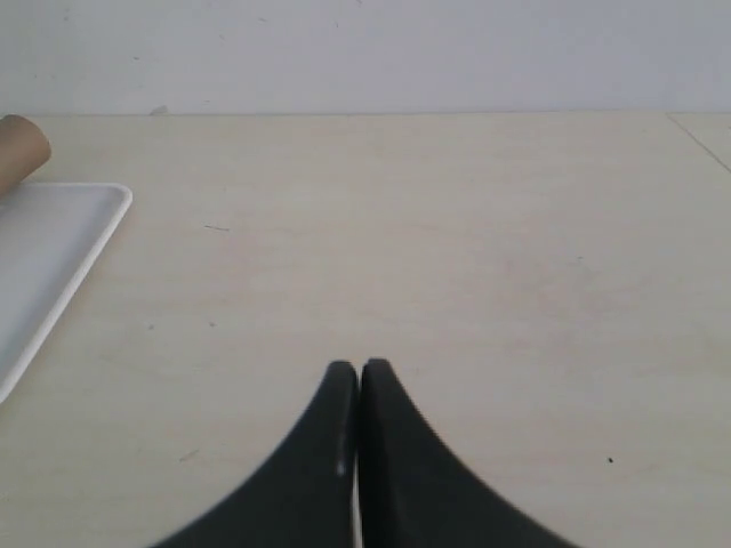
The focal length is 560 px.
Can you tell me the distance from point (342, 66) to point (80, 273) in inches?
14.11

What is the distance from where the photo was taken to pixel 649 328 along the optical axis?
1.205ft

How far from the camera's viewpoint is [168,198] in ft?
1.70

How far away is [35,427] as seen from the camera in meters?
0.31

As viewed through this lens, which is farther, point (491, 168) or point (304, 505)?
point (491, 168)

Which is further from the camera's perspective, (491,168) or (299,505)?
(491,168)

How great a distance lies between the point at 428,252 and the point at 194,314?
0.18 m

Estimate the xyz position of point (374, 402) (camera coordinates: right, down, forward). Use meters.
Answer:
(0.002, 0.026, 0.097)

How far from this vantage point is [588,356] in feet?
1.14

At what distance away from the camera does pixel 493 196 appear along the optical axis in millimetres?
507

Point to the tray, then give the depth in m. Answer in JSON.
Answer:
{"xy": [46, 263], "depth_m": 0.436}

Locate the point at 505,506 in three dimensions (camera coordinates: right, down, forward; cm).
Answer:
(1.7, 3.1, 6.9)

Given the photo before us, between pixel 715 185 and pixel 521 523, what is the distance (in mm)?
549

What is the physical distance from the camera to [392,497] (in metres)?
0.07

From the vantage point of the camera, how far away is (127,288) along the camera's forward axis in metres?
0.41

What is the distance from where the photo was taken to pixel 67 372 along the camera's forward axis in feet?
1.13

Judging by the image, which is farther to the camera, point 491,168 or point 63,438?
point 491,168

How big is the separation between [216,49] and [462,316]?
42.8cm
